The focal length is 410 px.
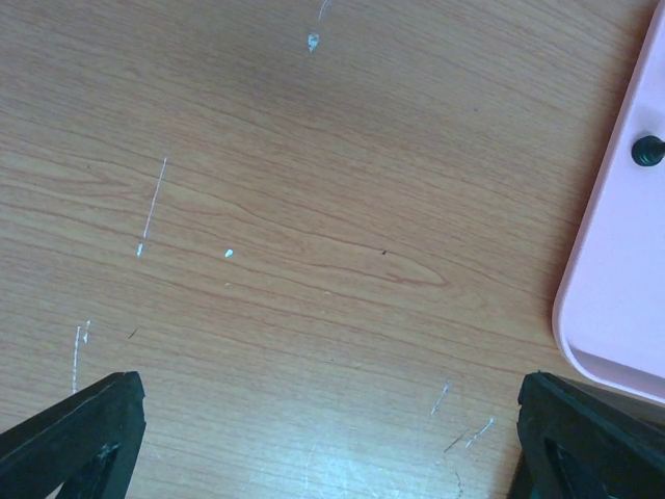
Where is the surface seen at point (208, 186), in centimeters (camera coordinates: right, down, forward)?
(-5.6, -3.0, 18.8)

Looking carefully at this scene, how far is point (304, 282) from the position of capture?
7.73 inches

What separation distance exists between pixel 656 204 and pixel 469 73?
12.4 centimetres

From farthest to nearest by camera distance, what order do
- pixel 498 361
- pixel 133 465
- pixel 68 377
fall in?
pixel 498 361 > pixel 68 377 > pixel 133 465

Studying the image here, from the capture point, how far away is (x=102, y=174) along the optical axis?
18.2 cm

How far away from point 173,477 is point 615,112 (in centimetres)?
29.1

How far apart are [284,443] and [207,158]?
0.142m

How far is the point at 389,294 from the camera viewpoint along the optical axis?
0.663 feet

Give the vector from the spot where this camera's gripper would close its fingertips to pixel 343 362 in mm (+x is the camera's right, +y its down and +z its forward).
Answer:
(7, 20, 106)

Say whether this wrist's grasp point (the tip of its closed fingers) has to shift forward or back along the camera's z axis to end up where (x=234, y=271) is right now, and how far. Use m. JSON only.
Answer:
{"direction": "forward", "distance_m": 0.097}

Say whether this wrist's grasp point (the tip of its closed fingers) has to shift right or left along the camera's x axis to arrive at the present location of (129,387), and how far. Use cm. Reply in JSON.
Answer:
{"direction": "left", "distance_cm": 4.5}

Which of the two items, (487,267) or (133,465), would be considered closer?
(133,465)

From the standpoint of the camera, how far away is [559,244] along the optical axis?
212mm

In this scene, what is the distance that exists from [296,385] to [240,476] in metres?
0.052

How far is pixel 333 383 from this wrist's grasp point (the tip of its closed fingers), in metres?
0.110

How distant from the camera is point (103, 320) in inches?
7.29

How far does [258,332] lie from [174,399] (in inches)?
1.99

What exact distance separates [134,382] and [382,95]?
16.4 cm

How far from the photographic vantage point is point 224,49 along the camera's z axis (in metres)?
0.186

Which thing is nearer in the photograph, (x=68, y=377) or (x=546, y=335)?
(x=68, y=377)

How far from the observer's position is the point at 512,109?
0.673ft

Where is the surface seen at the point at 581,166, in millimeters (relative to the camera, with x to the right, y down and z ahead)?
(133, -45, 211)

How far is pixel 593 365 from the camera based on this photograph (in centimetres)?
20.9

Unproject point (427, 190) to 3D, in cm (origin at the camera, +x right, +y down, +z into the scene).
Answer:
(4.9, -3.0, 20.2)

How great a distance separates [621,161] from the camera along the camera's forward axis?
21.2 cm

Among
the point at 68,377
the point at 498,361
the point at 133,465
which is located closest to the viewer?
the point at 133,465

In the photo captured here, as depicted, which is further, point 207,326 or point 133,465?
point 207,326
